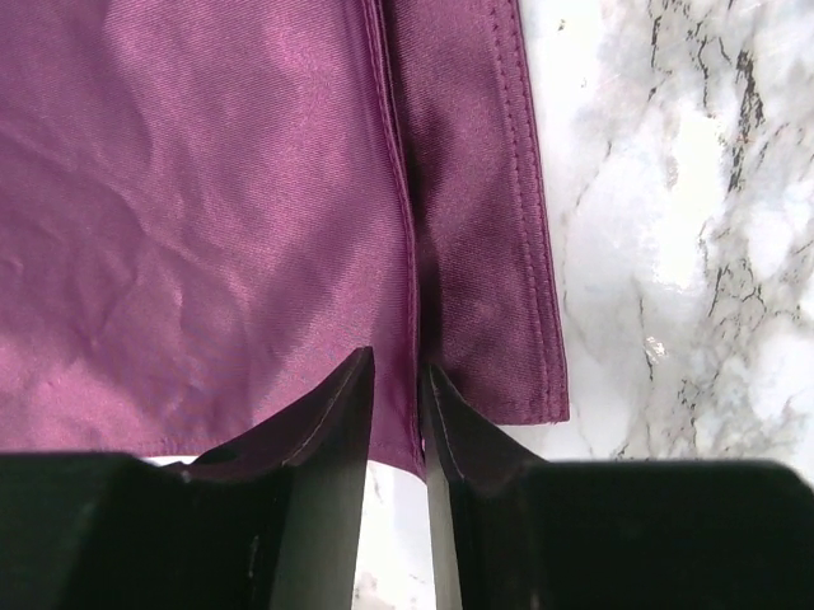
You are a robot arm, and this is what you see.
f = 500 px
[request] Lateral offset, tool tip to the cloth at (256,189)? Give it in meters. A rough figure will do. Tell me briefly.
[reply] Estimate: 0.04 meters to the left.
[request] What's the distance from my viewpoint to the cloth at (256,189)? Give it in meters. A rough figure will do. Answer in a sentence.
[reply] It's 0.15 meters away.
